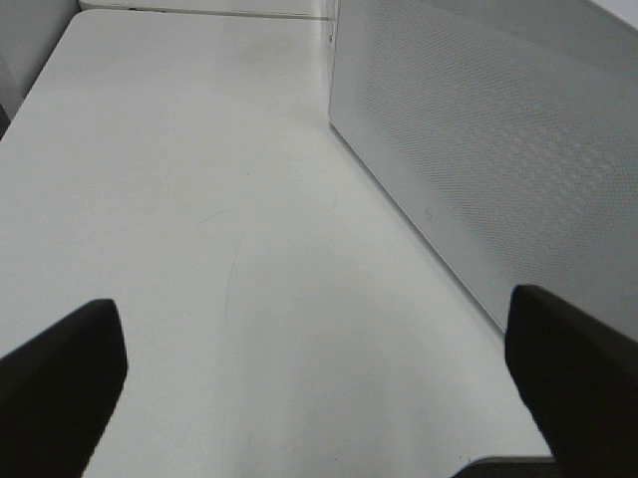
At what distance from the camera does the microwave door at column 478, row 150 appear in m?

roughly 0.346 metres

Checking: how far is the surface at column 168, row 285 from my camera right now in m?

roughly 0.402 metres

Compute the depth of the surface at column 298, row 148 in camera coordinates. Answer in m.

roughly 0.522 metres

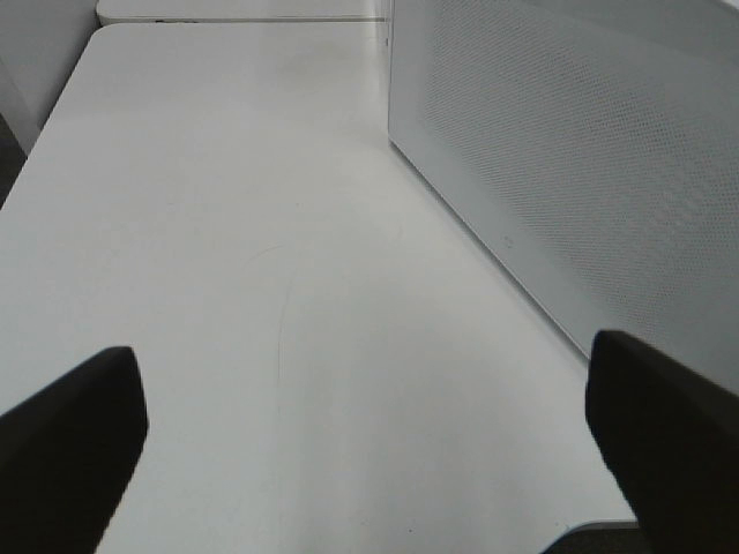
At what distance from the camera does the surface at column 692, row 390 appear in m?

roughly 0.092 metres

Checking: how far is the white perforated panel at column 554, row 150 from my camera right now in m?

roughly 0.350 metres

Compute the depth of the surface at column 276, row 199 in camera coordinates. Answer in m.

roughly 0.507 metres

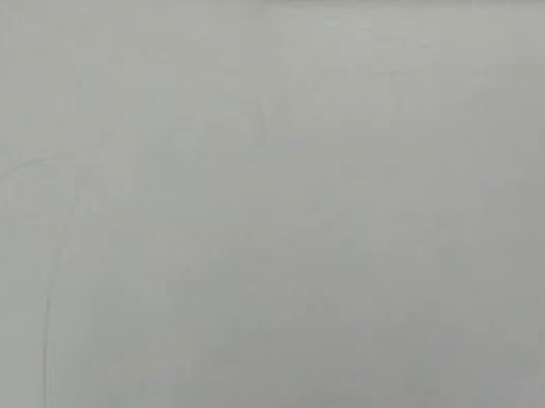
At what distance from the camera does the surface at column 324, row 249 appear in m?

roughly 0.440 metres

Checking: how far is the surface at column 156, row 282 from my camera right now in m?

roughly 0.425 metres

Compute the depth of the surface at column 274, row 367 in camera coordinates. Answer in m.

roughly 0.403 metres

